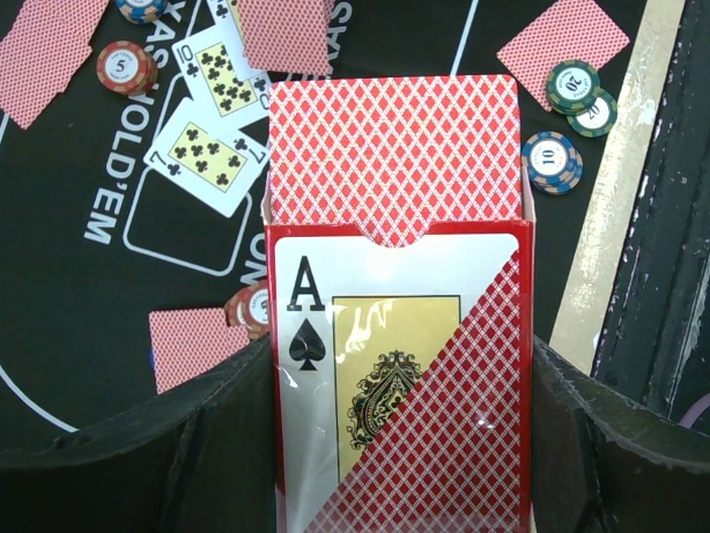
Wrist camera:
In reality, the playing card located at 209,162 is 55 millimetres wide.
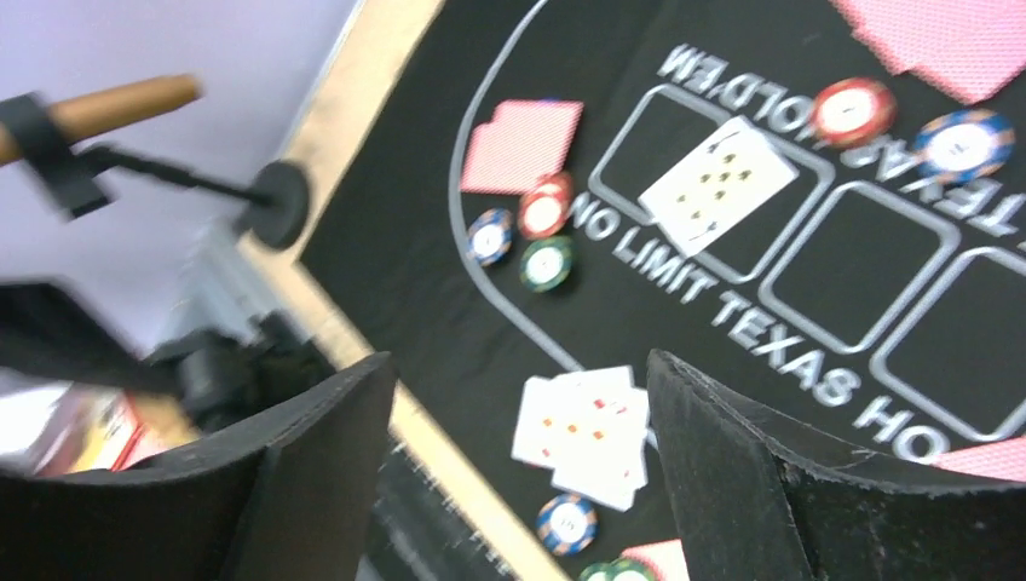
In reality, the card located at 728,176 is 63 millimetres wide.
